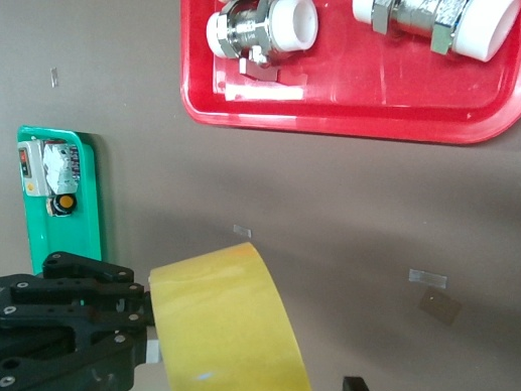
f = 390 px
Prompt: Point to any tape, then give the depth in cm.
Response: (x=237, y=353), 18.6cm

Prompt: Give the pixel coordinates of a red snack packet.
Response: There isn't a red snack packet in this view.

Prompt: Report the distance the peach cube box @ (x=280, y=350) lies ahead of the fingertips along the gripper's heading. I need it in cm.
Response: I can't see the peach cube box here.

